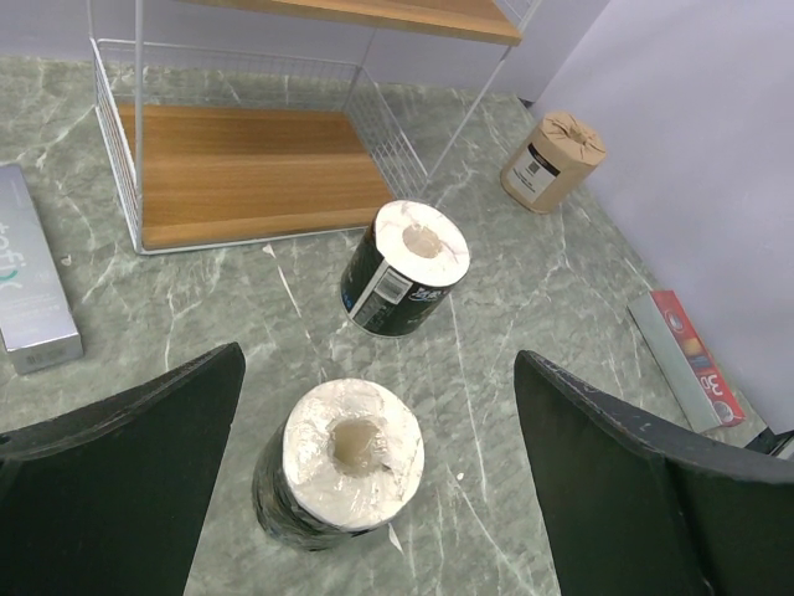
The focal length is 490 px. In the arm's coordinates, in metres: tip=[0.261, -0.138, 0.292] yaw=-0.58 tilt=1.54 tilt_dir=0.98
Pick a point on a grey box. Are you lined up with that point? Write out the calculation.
Grey box: pixel (37, 323)
Where the gripper would land if lowered straight down: (238, 539)
Gap right in the picture ~ -0.171 m
Gap up in the picture ~ 0.115 m
Picture right, in the arm's axes = (cos(yaw), sin(yaw)) = (cos(-0.58), sin(-0.58)) = (0.836, -0.548)
Picture up, in the arm's axes = (-sin(yaw), cos(yaw)) = (0.548, 0.836)
Move = gap right * picture right + gap up * picture up = -0.171 * (0.836, -0.548) + 0.115 * (0.548, 0.836) = (-0.080, 0.190) m
Target = tip + move = (0.261, -0.138) + (-0.080, 0.190) = (0.181, 0.052) m
Distance to move = sqrt((-0.080)**2 + 0.190**2) = 0.206 m
Lined up (within 0.02 m)? 0.206 >= 0.02, so no
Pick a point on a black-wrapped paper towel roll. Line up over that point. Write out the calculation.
Black-wrapped paper towel roll: pixel (412, 257)
Where the gripper would land if lowered straight down: (238, 539)
Gap right in the picture ~ 0.091 m
Gap up in the picture ~ 0.219 m
Picture right, in the arm's axes = (cos(yaw), sin(yaw)) = (cos(-0.58), sin(-0.58)) = (0.836, -0.548)
Picture up, in the arm's axes = (-sin(yaw), cos(yaw)) = (0.548, 0.836)
Move = gap right * picture right + gap up * picture up = 0.091 * (0.836, -0.548) + 0.219 * (0.548, 0.836) = (0.196, 0.133) m
Target = tip + move = (0.261, -0.138) + (0.196, 0.133) = (0.457, -0.005) m
Distance to move = sqrt(0.196**2 + 0.133**2) = 0.237 m
Already lined up (within 0.02 m)? 0.237 >= 0.02, so no
